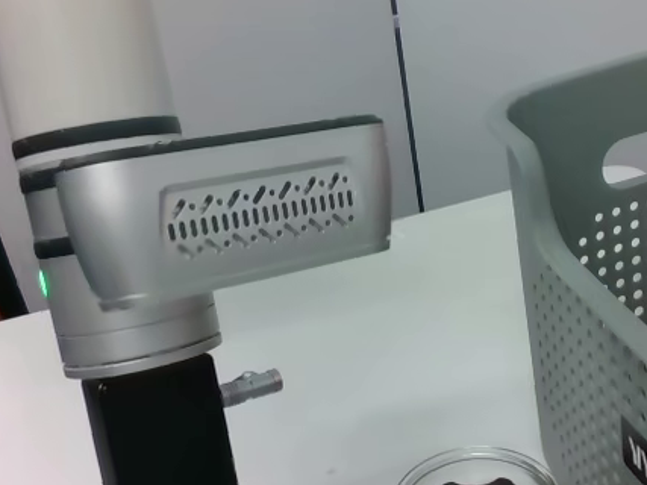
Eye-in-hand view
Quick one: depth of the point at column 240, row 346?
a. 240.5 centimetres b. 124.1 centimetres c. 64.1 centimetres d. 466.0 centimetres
c
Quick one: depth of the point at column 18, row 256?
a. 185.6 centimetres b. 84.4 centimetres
b
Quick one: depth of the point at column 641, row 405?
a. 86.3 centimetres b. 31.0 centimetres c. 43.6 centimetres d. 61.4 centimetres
b
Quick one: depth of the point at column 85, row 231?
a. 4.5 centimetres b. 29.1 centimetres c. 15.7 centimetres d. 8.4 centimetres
b
